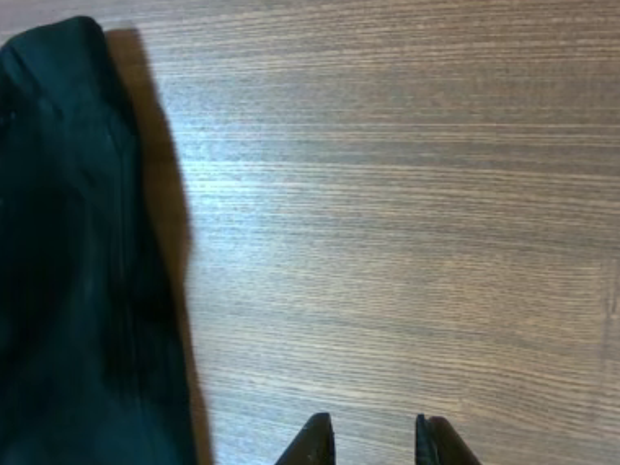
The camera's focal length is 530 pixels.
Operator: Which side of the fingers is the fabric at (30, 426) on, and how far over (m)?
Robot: left 0.258 m
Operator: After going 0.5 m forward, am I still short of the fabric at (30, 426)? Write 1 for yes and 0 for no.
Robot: 0
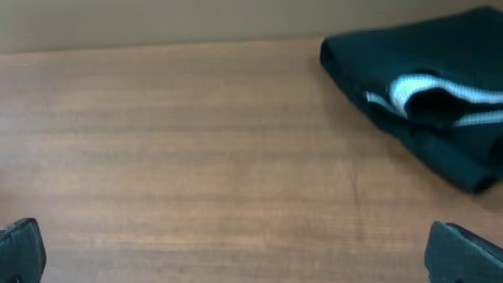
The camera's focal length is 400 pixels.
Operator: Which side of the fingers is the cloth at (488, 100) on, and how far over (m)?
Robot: right 0.214 m
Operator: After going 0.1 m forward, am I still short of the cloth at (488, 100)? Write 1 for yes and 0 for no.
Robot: 1
